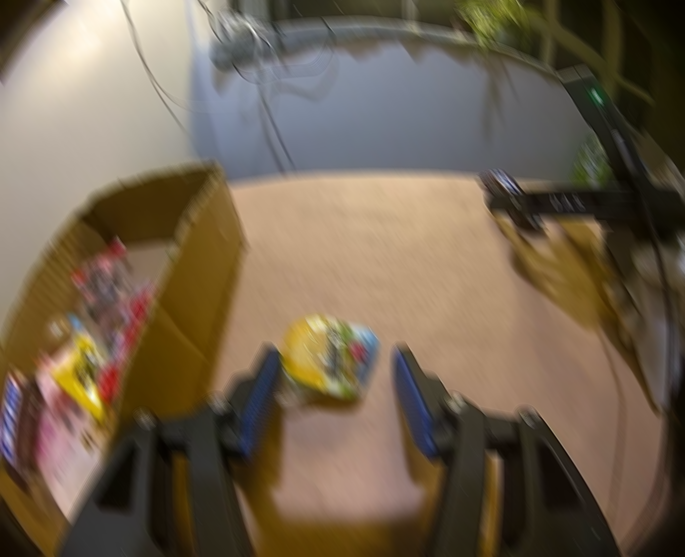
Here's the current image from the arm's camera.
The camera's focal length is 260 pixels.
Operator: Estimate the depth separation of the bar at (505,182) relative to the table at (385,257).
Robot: The bar at (505,182) sits 0.031 meters further back.
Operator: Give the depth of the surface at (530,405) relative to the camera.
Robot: I'd estimate 0.101 meters.
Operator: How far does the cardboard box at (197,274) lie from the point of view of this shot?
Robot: It's about 0.113 meters away.
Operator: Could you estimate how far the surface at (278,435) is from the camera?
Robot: Somewhere near 0.105 meters.
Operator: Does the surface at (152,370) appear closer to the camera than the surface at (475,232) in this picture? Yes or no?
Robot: yes
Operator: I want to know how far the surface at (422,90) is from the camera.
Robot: Close to 0.463 meters.
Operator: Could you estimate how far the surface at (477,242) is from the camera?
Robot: Maybe 0.176 meters.
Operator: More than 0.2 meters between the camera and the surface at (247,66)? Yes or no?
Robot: yes
